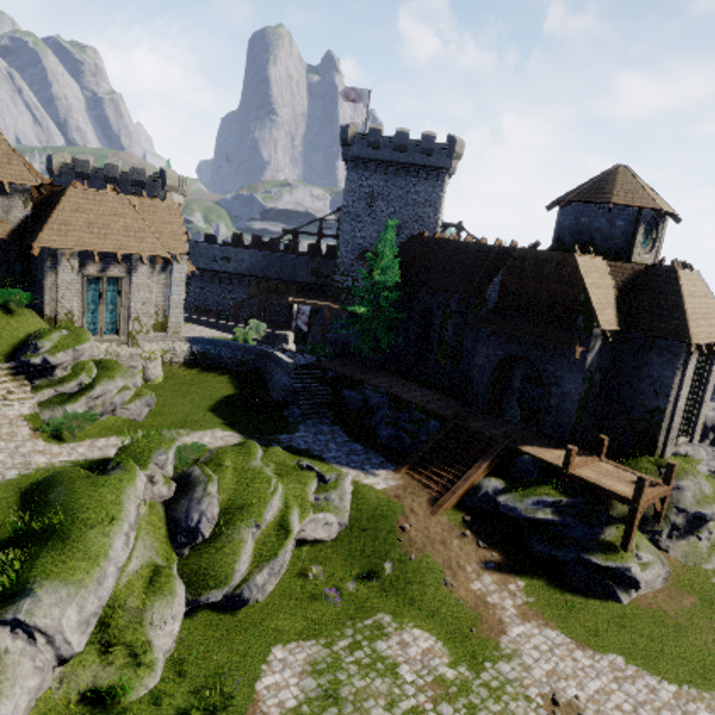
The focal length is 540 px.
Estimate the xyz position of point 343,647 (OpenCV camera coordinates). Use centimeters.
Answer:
(-42, 911, 1727)

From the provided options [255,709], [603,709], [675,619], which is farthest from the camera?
[675,619]

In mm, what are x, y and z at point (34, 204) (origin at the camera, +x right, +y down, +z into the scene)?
(-18284, -8690, 30613)

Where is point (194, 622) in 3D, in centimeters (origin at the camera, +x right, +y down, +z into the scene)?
(-516, 838, 1739)

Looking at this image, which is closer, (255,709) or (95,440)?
(255,709)

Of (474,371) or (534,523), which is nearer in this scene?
(534,523)

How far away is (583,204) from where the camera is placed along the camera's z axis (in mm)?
28226

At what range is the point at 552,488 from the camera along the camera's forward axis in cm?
2315

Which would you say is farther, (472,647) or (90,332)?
(90,332)

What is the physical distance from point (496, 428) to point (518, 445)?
83.6 inches

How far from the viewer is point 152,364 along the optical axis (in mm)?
33282

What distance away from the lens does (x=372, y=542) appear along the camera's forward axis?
21755mm

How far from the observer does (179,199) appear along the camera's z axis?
59340mm

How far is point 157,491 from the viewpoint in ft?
63.9

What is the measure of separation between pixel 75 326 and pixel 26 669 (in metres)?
20.1

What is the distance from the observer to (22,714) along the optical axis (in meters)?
12.3

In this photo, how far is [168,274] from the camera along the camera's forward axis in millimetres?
36031

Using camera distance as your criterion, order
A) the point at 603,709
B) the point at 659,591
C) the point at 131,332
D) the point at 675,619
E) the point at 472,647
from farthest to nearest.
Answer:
the point at 131,332
the point at 659,591
the point at 675,619
the point at 472,647
the point at 603,709

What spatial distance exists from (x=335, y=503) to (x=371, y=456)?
507 cm

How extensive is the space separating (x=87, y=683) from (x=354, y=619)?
8249mm

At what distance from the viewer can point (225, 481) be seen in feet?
70.0

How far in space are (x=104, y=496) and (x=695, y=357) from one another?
84.2 feet

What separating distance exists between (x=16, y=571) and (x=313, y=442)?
15338mm
